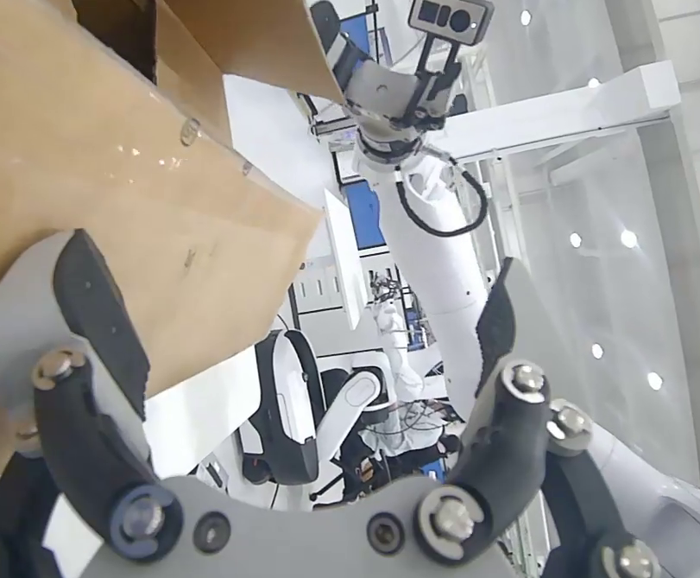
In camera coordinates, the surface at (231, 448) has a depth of 1.9 meters.
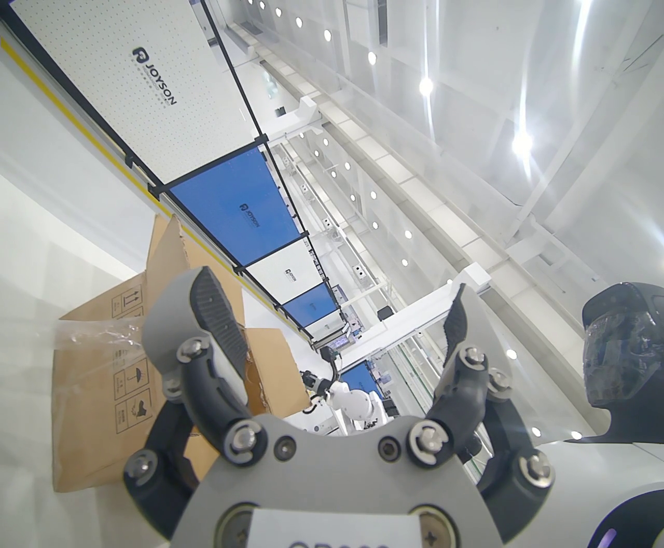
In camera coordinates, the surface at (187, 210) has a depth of 2.6 meters.
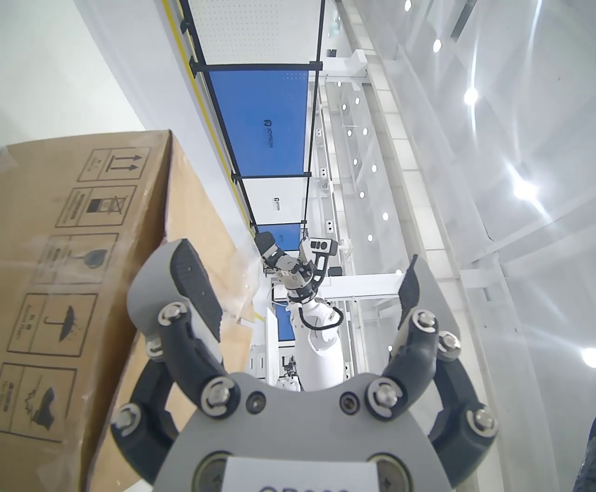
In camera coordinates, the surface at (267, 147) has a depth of 2.9 meters.
